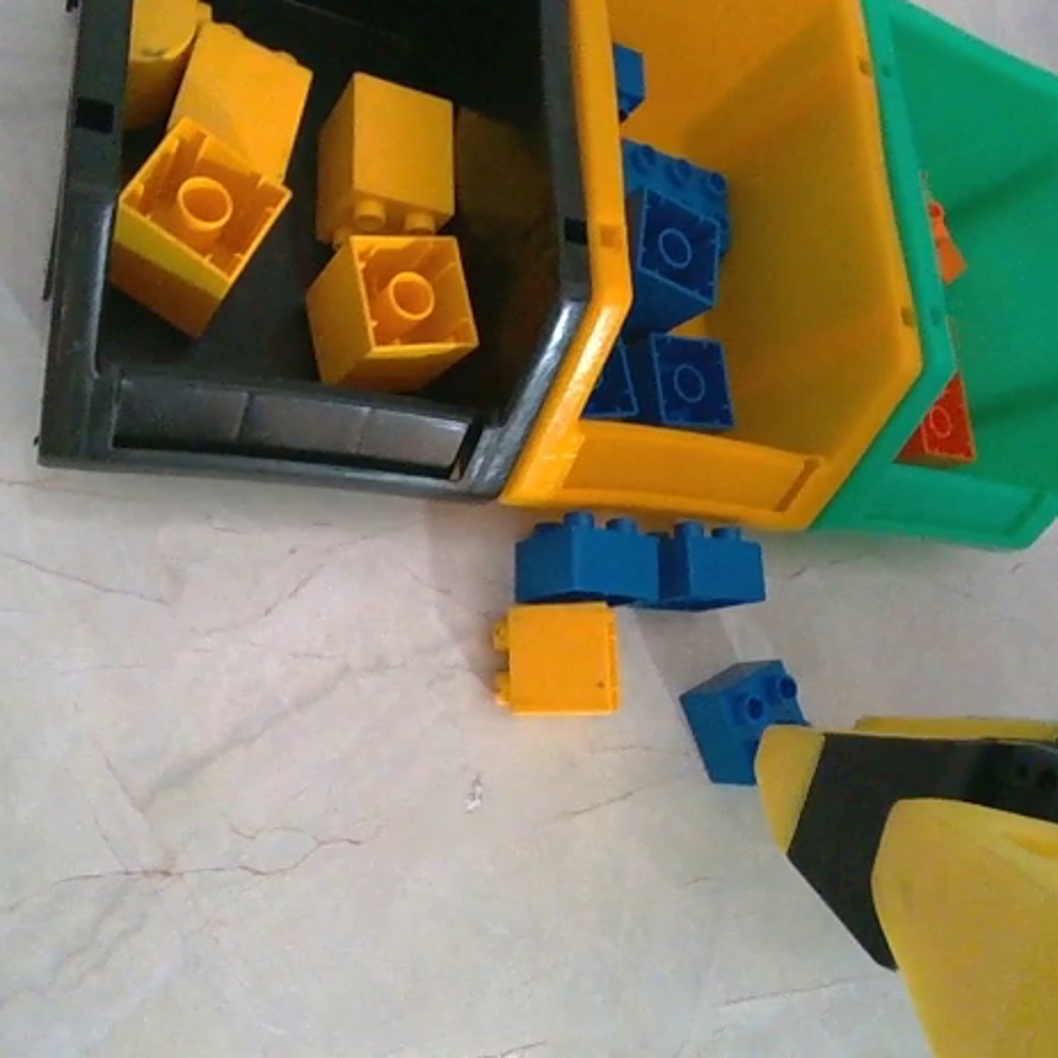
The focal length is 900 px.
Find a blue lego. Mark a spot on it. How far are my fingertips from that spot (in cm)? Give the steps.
Where the fingertips would meet: at (426, 851), depth: about 9.3 cm
Blue lego: at (730, 709), depth: about 28.9 cm
Ahead = object depth - fingertip depth = 28.9 - 9.3 = 19.6 cm
Right of the fingertips: about 10.0 cm
Down from the fingertips: about 2.8 cm
Distance = sqrt(ahead^2 + right^2 + down^2) = sqrt(19.6^2 + 10.0^2 + 2.8^2) = 22.2 cm
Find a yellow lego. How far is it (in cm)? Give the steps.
Pixel: (389, 133)
Opposite edges: (318, 159), (451, 159)
Size in pixels = 451 - 318 = 133 px
Physical size: about 4.0 cm
Distance from the camera = focal length * physical size / size in pixels = 900 * 4.0 / 133 = 27.1 cm
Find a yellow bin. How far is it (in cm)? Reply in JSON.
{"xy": [759, 74], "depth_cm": 31.8}
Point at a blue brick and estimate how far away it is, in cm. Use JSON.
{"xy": [677, 373], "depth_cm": 30.0}
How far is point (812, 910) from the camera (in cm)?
30.8
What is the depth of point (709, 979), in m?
0.284
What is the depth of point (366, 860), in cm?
24.4
